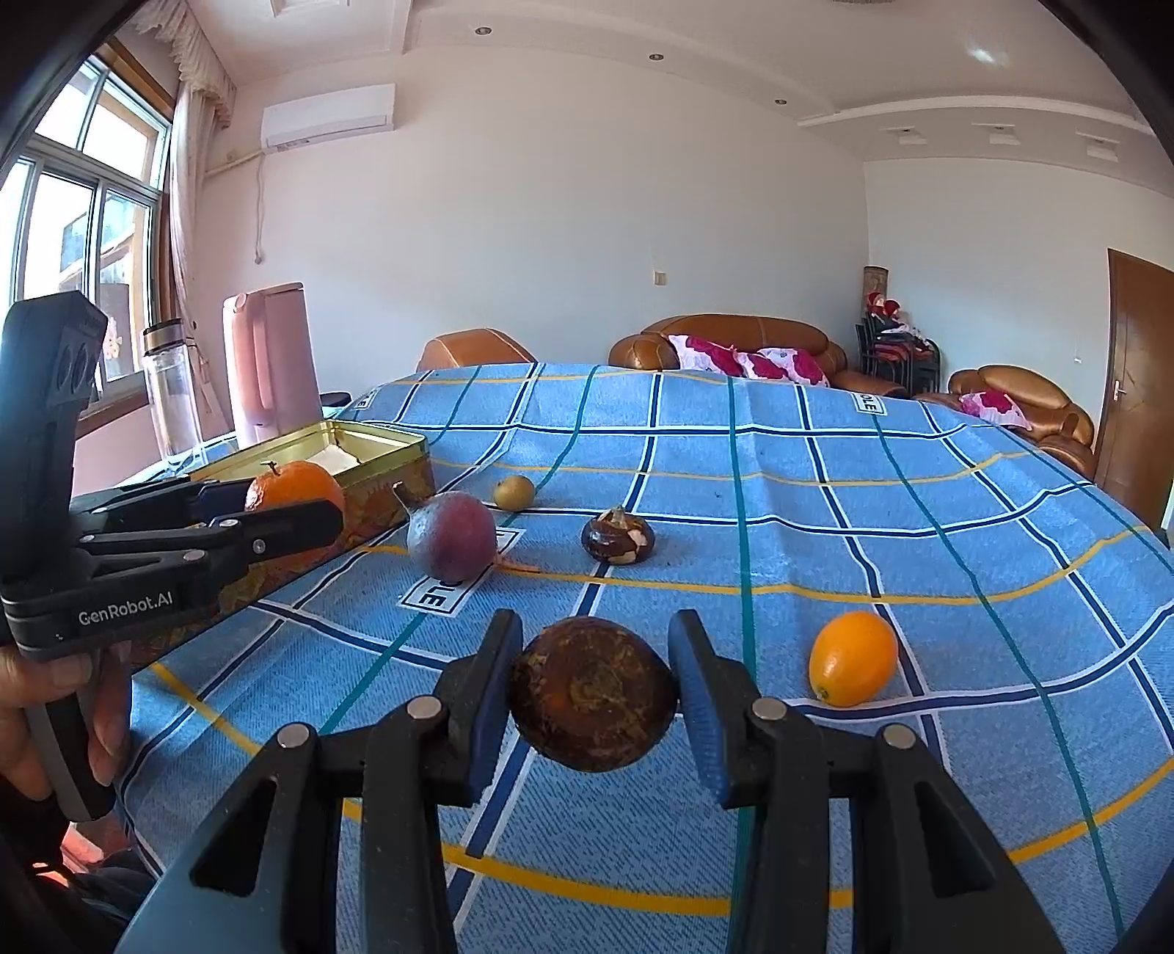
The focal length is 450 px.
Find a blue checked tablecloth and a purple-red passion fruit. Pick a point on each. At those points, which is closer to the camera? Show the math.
Blue checked tablecloth: pixel (844, 470), depth ≈ 34.6 cm
Purple-red passion fruit: pixel (451, 534), depth ≈ 21.9 cm
Compare the depths: 21.9 < 34.6
Closer: purple-red passion fruit
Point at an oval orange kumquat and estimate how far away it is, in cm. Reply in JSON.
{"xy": [852, 659], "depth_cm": 13.8}
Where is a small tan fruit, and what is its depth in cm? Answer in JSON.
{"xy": [513, 492], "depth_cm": 30.9}
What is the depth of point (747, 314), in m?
3.095
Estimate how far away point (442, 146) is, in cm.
187.7
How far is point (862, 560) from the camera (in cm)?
23.6
